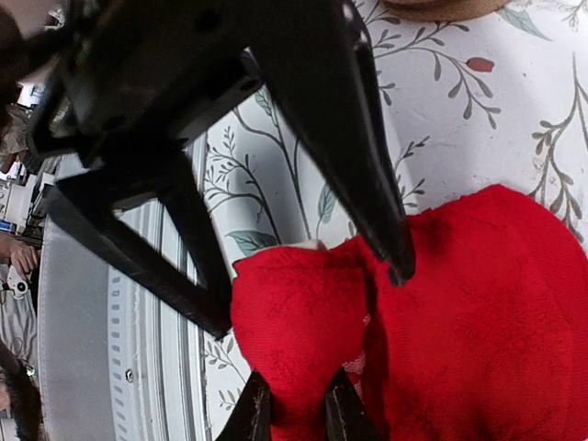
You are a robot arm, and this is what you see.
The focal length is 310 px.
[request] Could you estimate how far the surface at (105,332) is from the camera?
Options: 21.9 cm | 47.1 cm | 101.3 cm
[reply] 21.9 cm
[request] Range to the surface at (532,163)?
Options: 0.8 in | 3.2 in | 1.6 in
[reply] 3.2 in
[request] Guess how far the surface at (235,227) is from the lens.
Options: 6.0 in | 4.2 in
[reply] 6.0 in
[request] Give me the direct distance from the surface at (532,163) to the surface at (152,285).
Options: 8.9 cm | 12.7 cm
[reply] 12.7 cm
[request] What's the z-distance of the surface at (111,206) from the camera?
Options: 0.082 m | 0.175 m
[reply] 0.082 m
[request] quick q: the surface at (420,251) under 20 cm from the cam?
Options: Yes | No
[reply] Yes
